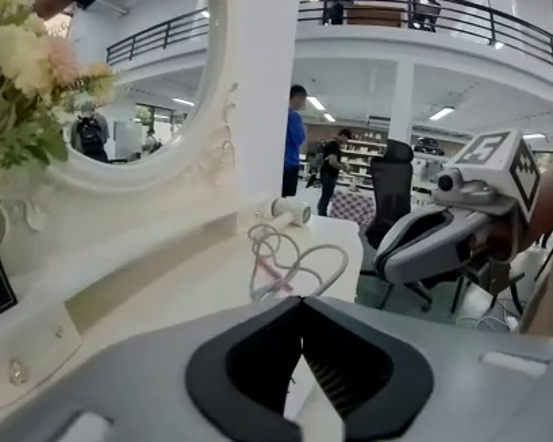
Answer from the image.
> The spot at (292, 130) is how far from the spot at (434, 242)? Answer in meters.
Approximately 2.100 meters.
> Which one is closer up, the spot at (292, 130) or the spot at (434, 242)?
The spot at (434, 242).
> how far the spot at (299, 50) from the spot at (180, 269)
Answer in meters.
Approximately 3.529 meters.
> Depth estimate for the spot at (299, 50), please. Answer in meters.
Approximately 2.540 meters.
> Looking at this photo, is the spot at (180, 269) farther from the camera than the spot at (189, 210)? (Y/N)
N.
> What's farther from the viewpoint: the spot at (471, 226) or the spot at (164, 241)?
The spot at (164, 241).
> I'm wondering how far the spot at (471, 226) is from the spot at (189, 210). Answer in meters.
Approximately 0.485 meters.
